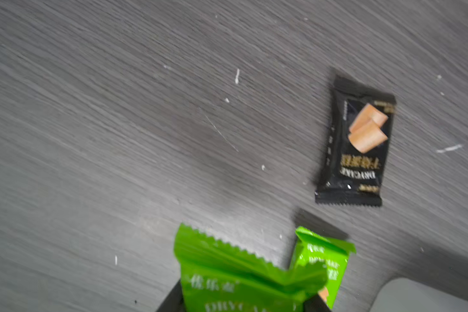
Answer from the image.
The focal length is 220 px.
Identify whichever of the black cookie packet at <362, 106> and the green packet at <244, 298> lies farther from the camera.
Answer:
black cookie packet
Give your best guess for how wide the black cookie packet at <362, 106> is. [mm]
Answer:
45
